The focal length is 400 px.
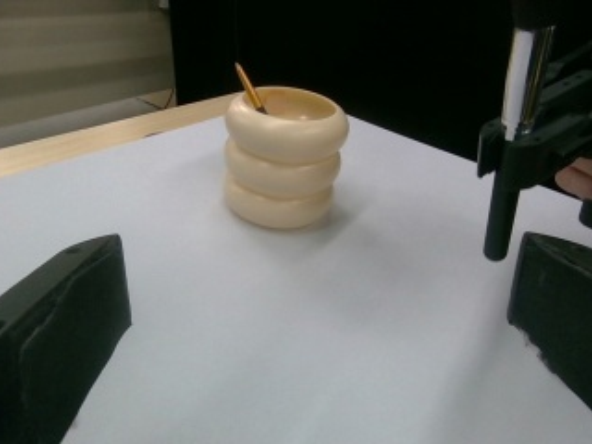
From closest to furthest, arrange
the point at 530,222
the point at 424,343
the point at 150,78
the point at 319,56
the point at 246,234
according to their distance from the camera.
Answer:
the point at 424,343, the point at 246,234, the point at 530,222, the point at 319,56, the point at 150,78

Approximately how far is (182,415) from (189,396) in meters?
0.011

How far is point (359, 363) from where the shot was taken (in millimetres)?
251

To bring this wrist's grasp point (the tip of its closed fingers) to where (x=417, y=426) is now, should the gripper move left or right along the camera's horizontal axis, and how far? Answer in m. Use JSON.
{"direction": "right", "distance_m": 0.062}

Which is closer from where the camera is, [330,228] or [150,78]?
[330,228]

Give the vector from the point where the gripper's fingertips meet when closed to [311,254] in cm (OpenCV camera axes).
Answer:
(0.8, 1.9, 21.8)

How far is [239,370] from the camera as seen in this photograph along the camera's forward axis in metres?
0.233

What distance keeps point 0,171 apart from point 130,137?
0.147 meters

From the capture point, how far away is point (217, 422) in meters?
0.207

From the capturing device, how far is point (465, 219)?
0.410m

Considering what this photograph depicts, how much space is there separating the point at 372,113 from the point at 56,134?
1164 mm

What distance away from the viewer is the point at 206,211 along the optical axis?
0.358 metres

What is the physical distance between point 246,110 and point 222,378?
191mm

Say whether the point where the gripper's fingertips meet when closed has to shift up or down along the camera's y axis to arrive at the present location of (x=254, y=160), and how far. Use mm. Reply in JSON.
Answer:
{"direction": "up", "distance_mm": 56}

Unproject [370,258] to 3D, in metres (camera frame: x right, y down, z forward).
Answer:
(0.062, 0.030, 0.338)

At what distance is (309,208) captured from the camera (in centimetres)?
34.3

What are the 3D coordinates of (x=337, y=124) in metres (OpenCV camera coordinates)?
(0.032, -0.076, 0.317)

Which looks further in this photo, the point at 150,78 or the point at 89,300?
the point at 150,78

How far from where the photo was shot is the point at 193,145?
0.461 meters

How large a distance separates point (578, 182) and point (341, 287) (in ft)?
0.541

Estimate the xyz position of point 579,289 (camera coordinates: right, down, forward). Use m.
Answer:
(0.050, 0.012, 0.073)

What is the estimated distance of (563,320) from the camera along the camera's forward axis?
0.076 meters

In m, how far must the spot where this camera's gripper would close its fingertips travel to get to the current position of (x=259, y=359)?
0.151

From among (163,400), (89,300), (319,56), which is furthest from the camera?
(319,56)

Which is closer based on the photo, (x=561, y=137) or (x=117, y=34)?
(x=561, y=137)

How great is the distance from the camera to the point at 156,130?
52.2 centimetres

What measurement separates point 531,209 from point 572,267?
1.377 feet
